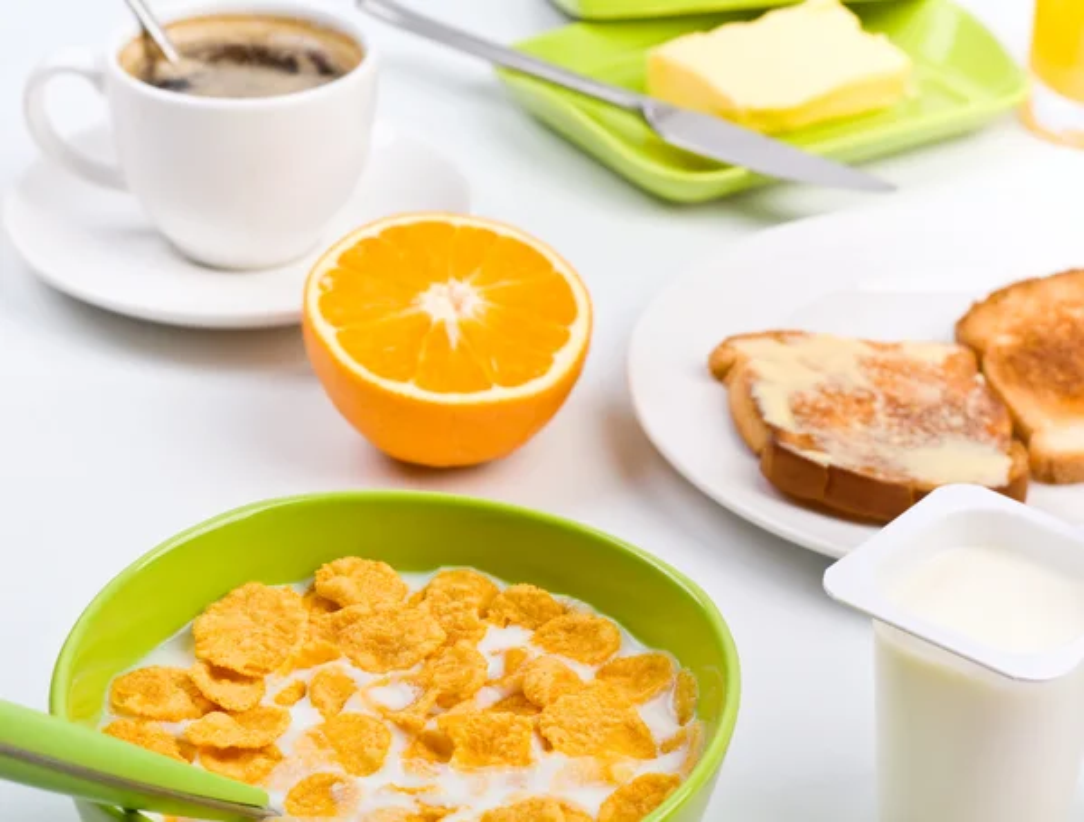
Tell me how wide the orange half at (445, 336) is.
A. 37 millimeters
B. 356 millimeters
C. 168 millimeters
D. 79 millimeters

D. 79 millimeters

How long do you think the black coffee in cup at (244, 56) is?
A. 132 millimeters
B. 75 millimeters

B. 75 millimeters

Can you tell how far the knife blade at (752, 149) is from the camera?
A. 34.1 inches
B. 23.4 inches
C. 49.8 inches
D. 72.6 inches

A. 34.1 inches

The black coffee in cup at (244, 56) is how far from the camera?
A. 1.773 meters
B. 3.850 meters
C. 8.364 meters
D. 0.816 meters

D. 0.816 meters

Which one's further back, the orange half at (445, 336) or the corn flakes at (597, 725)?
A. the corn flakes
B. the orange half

B. the orange half

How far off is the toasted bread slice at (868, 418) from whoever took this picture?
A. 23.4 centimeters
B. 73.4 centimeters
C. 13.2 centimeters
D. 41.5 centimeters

B. 73.4 centimeters

